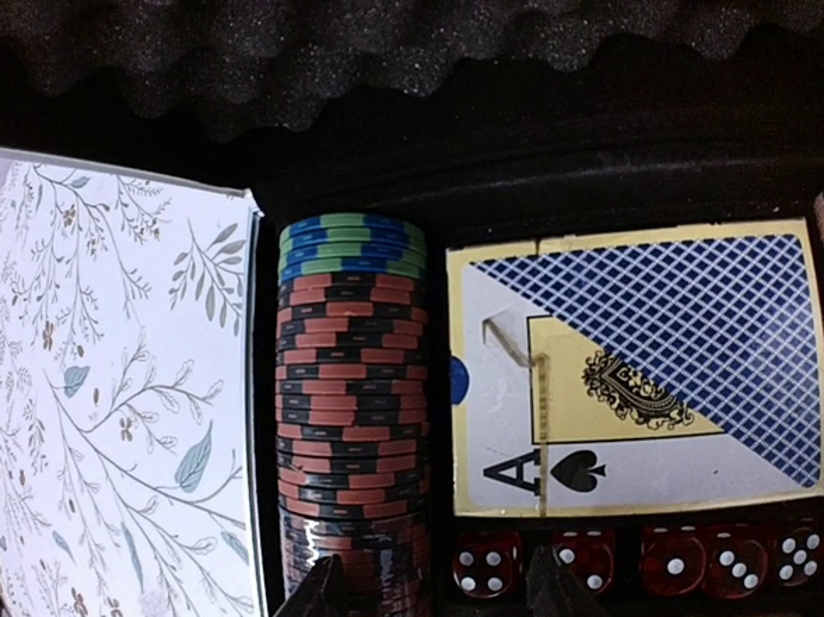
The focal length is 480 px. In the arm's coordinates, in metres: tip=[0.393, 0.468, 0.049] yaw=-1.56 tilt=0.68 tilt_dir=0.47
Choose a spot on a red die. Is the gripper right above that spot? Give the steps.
Red die: at (487, 563)
Going straight down, the gripper lands at: (461, 555)
Gap right in the picture: about 0.006 m
Gap up in the picture: about -0.002 m
Picture right, in the arm's axes = (cos(yaw), sin(yaw)) = (cos(-1.56), sin(-1.56)) = (0.011, -1.000)
Picture up, in the arm's axes = (-sin(yaw), cos(yaw)) = (1.000, 0.011)
Move = gap right * picture right + gap up * picture up = 0.006 * (0.011, -1.000) + (-0.002) * (1.000, 0.011) = (-0.002, -0.006) m
New position = tip + move = (0.393, 0.468) + (-0.002, -0.006) = (0.391, 0.462) m
Length of the move = sqrt((-0.002)^2 + (-0.006)^2) = 0.006 m
Lined up (within 0.02 m)? 0.006 < 0.02, so yes
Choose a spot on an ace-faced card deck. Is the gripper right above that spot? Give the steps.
Ace-faced card deck: at (640, 371)
Going straight down, the gripper lands at: (461, 555)
Gap right in the picture: about 0.042 m
Gap up in the picture: about 0.043 m
Picture right, in the arm's axes = (cos(yaw), sin(yaw)) = (cos(-1.56), sin(-1.56)) = (0.011, -1.000)
Picture up, in the arm's axes = (-sin(yaw), cos(yaw)) = (1.000, 0.011)
Move = gap right * picture right + gap up * picture up = 0.042 * (0.011, -1.000) + 0.043 * (1.000, 0.011) = (0.043, -0.042) m
New position = tip + move = (0.393, 0.468) + (0.043, -0.042) = (0.436, 0.426) m
Length of the move = sqrt(0.043^2 + (-0.042)^2) = 0.060 m
Lined up (within 0.02 m)? 0.060 >= 0.02, so no
